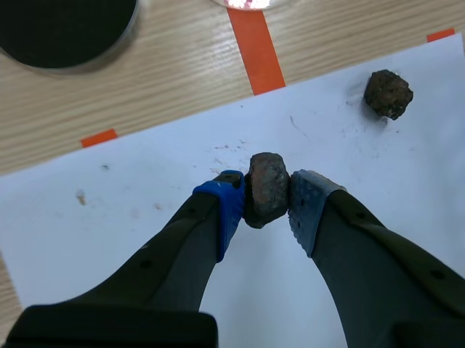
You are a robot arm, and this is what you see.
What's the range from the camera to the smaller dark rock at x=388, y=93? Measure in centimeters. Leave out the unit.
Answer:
15.8
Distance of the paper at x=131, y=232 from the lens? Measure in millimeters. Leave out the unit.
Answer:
161
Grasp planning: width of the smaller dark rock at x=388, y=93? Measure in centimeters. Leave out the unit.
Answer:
2.6
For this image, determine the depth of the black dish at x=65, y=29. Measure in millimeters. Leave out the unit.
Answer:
148
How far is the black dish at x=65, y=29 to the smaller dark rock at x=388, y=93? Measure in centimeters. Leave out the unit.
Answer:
17.7
